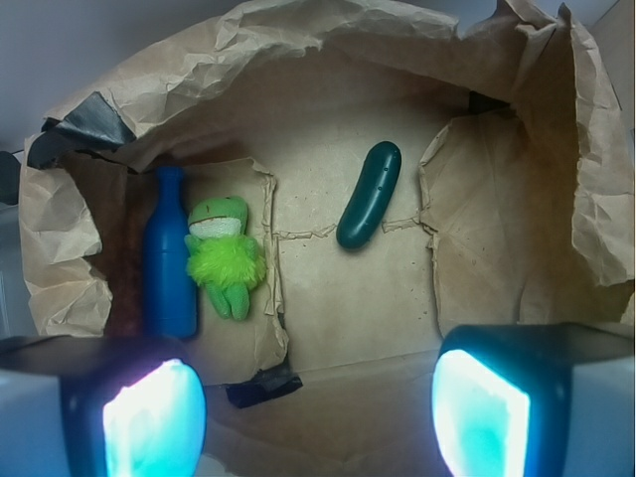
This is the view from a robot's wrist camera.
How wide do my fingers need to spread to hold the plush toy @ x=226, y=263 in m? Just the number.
0.045

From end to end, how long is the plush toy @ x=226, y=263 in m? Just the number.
0.072

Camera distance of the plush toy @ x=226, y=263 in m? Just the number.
0.190

